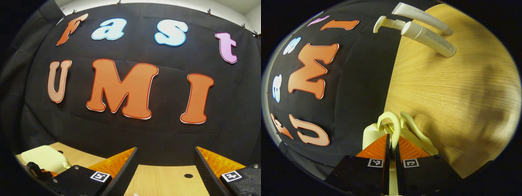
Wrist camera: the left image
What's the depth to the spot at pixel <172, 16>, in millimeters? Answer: 560 mm
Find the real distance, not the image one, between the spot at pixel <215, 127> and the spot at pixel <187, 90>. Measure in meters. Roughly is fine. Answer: 0.32 m
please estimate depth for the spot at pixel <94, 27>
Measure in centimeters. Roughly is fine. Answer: 64 cm
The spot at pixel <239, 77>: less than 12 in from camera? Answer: No
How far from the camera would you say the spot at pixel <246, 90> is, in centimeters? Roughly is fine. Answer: 48 cm
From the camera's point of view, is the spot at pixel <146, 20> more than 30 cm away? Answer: Yes
